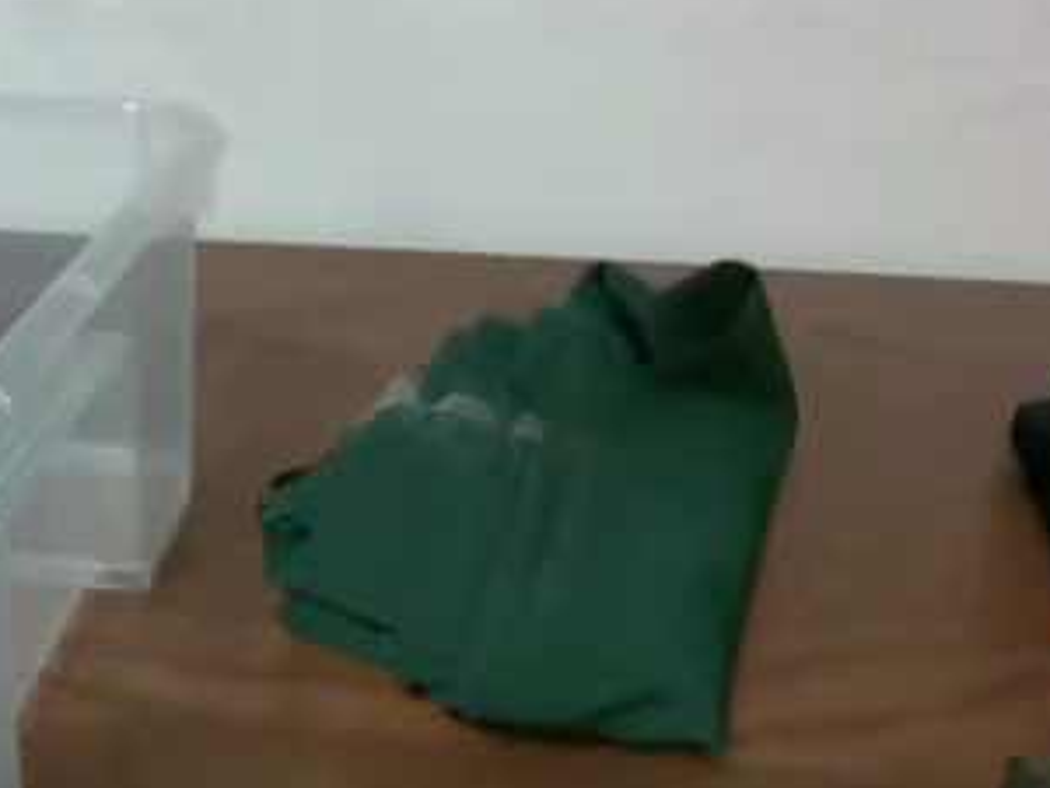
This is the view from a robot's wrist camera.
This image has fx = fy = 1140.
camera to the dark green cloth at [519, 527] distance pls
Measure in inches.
About 13 inches.
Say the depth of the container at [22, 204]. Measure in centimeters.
Depth: 39 centimeters.
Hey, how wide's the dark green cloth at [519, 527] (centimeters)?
I'd put it at 14 centimeters.
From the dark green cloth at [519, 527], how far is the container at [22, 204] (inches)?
I get 8 inches.
